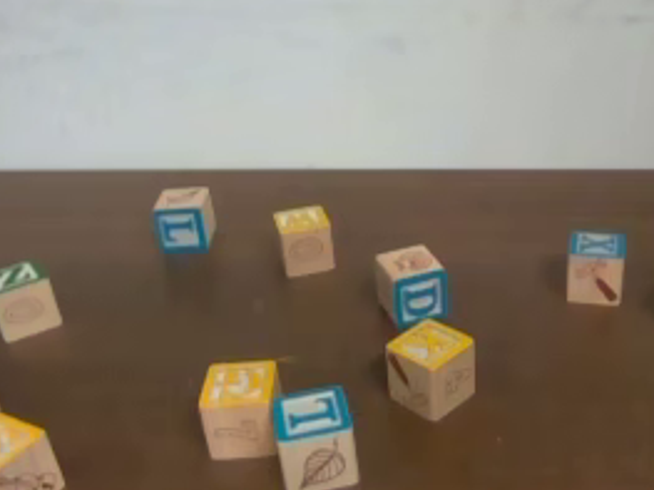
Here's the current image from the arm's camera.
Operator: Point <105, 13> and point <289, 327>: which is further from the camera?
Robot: point <105, 13>
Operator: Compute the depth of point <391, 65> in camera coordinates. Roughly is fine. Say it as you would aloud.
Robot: sixty centimetres
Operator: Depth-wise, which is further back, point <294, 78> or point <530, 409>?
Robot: point <294, 78>
